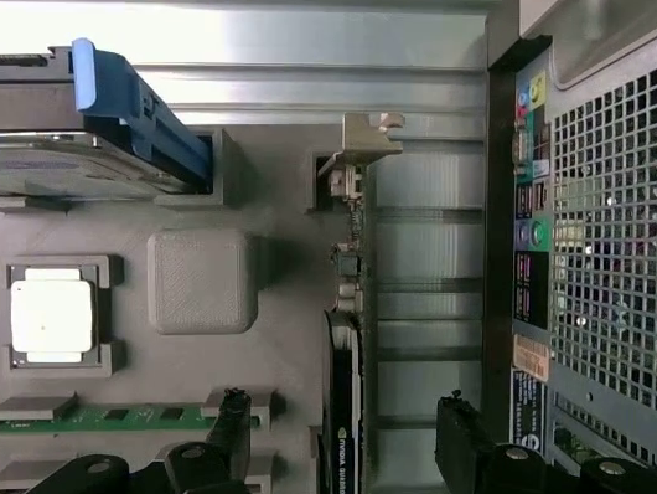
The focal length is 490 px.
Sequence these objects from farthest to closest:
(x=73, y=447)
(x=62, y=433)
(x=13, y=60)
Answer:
1. (x=73, y=447)
2. (x=62, y=433)
3. (x=13, y=60)

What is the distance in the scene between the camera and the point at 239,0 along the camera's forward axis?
0.904 ft

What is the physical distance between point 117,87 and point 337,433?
0.151 m

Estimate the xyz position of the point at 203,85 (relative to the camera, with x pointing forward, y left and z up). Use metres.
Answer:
(0.276, 0.070, 0.091)

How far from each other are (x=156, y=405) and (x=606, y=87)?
261 mm

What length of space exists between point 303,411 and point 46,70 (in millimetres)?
214

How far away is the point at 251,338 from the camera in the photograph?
0.272 metres

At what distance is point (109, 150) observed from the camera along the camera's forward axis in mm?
137

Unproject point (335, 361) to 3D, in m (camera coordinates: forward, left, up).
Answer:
(0.198, -0.003, -0.047)

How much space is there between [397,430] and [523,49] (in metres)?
0.213

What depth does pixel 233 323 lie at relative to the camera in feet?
0.432

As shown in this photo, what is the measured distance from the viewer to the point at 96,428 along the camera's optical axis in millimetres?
242

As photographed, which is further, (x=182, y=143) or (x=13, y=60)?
(x=182, y=143)

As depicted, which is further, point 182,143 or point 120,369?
point 120,369

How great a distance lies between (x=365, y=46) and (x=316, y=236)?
11.1 cm

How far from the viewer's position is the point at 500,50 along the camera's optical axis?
249mm

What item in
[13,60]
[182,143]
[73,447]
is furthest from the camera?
[73,447]

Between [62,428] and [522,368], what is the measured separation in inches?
9.36

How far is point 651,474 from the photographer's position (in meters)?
0.092

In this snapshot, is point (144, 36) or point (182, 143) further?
point (144, 36)

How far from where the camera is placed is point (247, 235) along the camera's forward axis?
13.5cm

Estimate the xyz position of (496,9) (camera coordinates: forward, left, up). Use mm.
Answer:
(256, -87, 124)

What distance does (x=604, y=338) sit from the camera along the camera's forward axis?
18.5cm
